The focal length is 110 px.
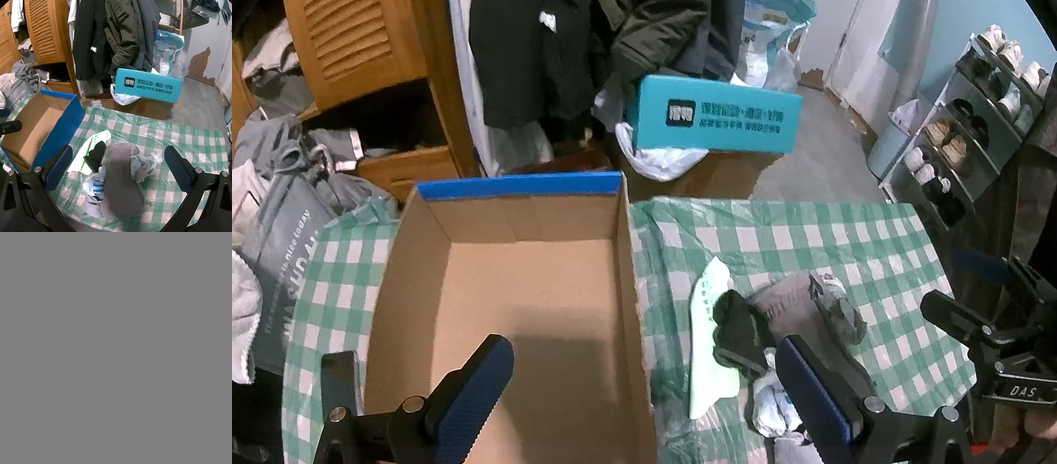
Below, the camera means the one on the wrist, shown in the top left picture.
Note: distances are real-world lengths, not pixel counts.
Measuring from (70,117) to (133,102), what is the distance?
0.38m

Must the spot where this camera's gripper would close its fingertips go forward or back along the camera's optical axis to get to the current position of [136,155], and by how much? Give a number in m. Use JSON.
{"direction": "forward", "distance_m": 0.130}

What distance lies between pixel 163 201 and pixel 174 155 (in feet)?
0.88

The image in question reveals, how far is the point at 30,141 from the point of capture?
1.161 feet

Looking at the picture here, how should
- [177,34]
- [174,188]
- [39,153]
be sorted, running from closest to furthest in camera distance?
1. [39,153]
2. [174,188]
3. [177,34]

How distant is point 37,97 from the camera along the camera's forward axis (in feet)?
1.28

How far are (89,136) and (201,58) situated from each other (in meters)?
1.71

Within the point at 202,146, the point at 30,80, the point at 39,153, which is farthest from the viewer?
the point at 30,80

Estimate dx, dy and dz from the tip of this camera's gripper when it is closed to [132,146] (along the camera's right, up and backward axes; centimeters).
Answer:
(4.0, -4.4, -14.6)

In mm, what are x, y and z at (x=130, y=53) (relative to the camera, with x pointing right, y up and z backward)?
(65, 295, -459)

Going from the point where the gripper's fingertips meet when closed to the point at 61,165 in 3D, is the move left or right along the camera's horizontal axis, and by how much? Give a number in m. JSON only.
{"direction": "left", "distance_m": 0.050}

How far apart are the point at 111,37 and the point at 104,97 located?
47.4 cm

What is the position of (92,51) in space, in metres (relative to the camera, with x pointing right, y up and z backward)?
(-0.141, 0.377, -0.553)

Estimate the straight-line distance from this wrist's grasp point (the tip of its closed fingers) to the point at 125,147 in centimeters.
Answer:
16.3

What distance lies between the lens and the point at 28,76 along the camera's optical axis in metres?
0.74

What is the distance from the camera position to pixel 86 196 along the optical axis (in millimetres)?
239

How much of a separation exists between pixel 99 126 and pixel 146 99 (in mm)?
316

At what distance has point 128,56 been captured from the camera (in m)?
0.47

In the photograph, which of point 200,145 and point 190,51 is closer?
point 200,145

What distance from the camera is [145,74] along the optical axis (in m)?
0.50

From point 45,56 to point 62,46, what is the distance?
22.9 cm

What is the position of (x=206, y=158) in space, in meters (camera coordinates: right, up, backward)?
(0.328, -0.156, -0.277)

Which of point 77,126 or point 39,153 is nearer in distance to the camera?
point 39,153

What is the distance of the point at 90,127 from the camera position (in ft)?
1.24

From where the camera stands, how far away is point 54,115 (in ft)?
1.44

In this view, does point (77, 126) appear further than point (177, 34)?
No

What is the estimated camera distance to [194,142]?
324 mm
